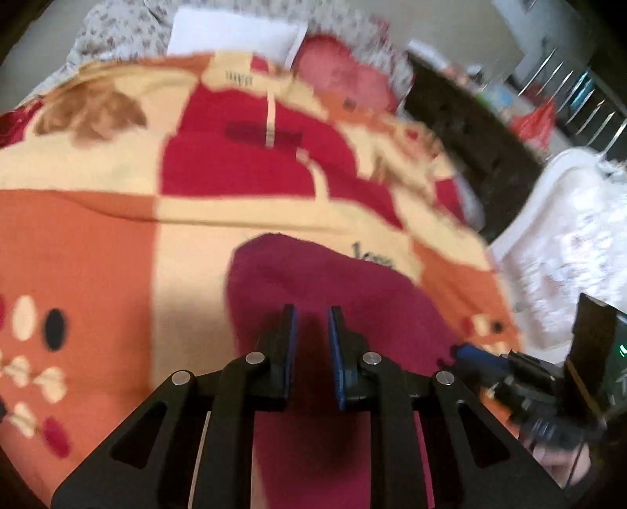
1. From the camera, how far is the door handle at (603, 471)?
door handle not found
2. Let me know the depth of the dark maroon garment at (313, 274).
about 161 mm
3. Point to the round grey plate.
not in the image
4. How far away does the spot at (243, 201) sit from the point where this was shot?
about 177 mm
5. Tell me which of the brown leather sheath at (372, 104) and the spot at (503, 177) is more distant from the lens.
brown leather sheath not visible
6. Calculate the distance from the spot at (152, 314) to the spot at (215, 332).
about 44 mm
